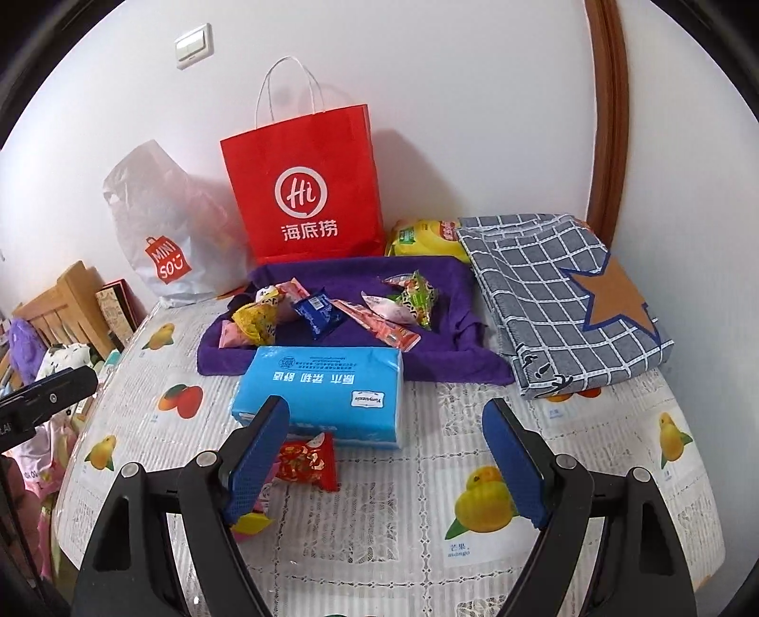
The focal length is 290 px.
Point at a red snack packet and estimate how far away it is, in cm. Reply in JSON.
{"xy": [307, 461], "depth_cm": 22.0}
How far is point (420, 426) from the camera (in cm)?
27.1
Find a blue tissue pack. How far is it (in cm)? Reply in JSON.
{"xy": [344, 393], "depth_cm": 23.7}
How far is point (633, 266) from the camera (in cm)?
42.3
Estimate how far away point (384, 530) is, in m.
0.20
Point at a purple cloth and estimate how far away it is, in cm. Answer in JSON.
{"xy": [451, 352], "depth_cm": 29.0}
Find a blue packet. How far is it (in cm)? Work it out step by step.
Pixel: (322, 315)
Edges: (309, 296), (332, 330)
Apparent size = √((332 - 309)² + (330 - 296)²) = 41 px
Real size ≈ 5.6 cm
Distance = focal length × real size / apparent size = 290 × 5.6 / 41 = 39.6 cm
